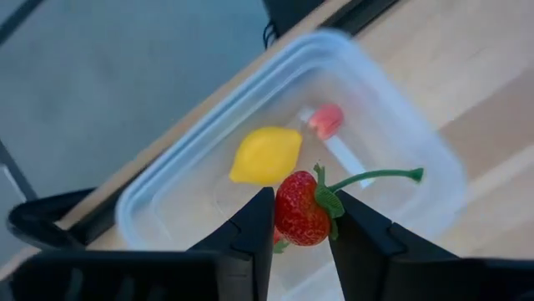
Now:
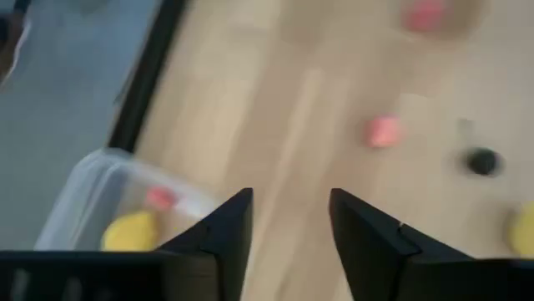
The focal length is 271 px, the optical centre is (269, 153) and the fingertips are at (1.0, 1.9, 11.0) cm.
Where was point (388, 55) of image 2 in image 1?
out of view
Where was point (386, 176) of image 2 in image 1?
out of view
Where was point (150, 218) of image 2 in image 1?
[301, 141]
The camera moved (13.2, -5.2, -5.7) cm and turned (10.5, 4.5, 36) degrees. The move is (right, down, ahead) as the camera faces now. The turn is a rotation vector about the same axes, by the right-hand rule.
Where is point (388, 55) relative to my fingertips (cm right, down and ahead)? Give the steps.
In image 1: out of view, so can't triangulate
Depth by eye ≈ 26.6 cm
Right of the camera = (x - centre x) · depth / focal length = (388 - 269) · 26.6 / 271 = 11.7 cm
Down from the camera = (y - centre y) · depth / focal length = (55 - 153) · 26.6 / 271 = -9.6 cm
Offset = (right, down, depth) - fingertips = (11.7, -9.6, 26.6) - (1.0, 1.9, 11.0) = (10.7, -11.5, 15.6) cm
Is that point where the fingertips would close? no
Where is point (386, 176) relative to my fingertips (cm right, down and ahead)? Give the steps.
In image 1: out of view, so can't triangulate
Depth by eye ≈ 25.5 cm
Right of the camera = (x - centre x) · depth / focal length = (386 - 269) · 25.5 / 271 = 11.0 cm
Down from the camera = (y - centre y) · depth / focal length = (176 - 153) · 25.5 / 271 = 2.2 cm
Offset = (right, down, depth) - fingertips = (11.0, 2.2, 25.5) - (1.0, 1.9, 11.0) = (10.0, 0.3, 14.5) cm
Is that point where the fingertips would close? no
